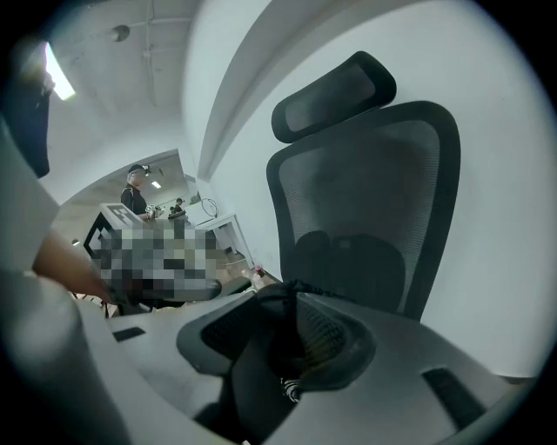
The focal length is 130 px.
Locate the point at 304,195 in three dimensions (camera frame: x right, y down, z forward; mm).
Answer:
(76, -87, 385)

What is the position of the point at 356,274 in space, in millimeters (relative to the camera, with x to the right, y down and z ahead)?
(185, 120, 278)

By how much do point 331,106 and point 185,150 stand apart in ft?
7.657

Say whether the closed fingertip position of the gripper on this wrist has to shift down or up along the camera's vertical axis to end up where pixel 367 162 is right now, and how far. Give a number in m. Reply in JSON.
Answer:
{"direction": "up", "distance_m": 0.184}

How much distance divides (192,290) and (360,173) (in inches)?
14.48

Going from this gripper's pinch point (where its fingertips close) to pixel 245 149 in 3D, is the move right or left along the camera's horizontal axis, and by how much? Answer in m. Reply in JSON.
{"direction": "left", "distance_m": 0.199}

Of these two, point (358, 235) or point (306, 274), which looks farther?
point (306, 274)

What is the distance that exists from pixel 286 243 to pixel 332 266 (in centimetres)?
17.7

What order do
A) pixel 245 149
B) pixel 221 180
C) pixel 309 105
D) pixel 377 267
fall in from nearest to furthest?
pixel 377 267, pixel 309 105, pixel 245 149, pixel 221 180

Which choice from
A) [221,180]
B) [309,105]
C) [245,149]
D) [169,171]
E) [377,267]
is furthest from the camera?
[169,171]

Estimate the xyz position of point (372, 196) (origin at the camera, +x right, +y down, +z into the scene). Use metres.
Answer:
(0.198, -0.058, 0.240)

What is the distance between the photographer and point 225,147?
956 millimetres

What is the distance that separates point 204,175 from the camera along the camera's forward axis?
5.705 feet

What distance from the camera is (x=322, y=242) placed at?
34.8cm

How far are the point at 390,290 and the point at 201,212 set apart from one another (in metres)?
1.608

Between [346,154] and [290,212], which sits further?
[290,212]

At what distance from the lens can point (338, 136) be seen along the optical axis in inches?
10.70

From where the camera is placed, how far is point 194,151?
133.6cm

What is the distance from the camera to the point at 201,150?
3.400ft

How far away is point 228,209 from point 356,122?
151.6 centimetres

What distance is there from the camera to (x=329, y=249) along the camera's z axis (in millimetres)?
332

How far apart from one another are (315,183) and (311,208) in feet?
0.231

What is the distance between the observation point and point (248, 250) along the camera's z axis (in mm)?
1510

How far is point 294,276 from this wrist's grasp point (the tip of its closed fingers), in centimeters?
37.1

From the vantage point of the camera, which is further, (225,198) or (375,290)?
(225,198)

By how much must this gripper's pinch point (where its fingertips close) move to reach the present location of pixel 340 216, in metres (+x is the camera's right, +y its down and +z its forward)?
(0.157, -0.071, 0.197)

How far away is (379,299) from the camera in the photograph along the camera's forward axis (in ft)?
0.759
